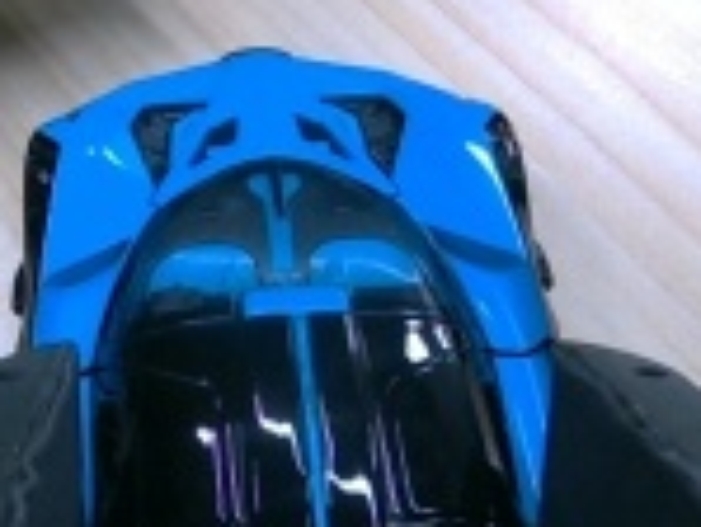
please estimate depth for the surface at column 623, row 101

18.2 cm

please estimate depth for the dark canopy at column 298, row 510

8.1 cm

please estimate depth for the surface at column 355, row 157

12.4 cm

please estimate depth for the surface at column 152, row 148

12.5 cm

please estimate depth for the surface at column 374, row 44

18.7 cm

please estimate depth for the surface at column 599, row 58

18.8 cm

